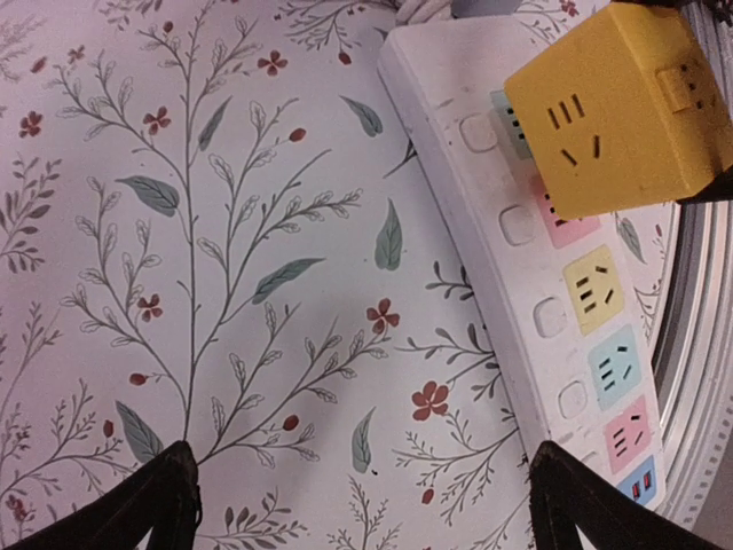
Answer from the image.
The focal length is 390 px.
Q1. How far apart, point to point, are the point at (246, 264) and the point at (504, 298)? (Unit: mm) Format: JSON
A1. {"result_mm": 108}

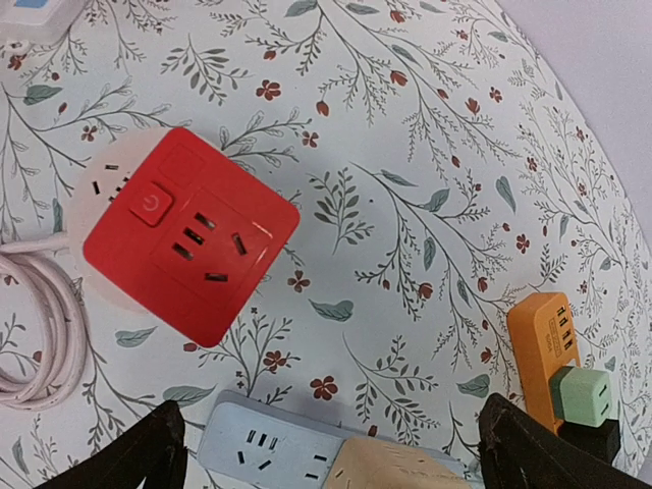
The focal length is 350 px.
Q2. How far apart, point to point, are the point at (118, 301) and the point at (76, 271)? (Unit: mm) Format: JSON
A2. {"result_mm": 35}

